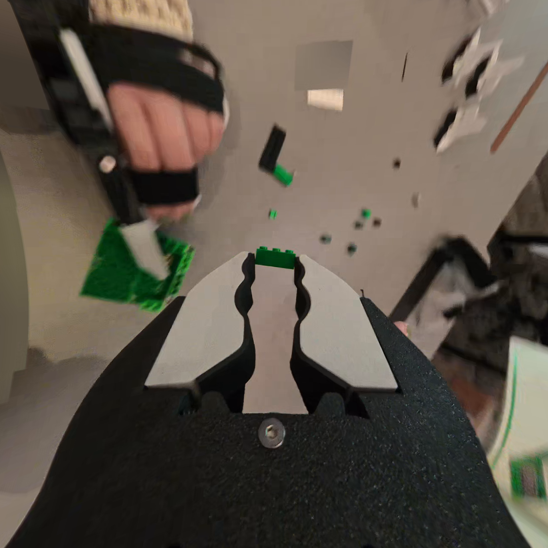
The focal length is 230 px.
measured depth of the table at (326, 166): 289 millimeters
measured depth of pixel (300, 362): 70 millimeters
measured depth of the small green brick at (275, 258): 139 millimeters
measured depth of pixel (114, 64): 120 millimeters
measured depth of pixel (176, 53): 133 millimeters
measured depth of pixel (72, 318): 216 millimeters
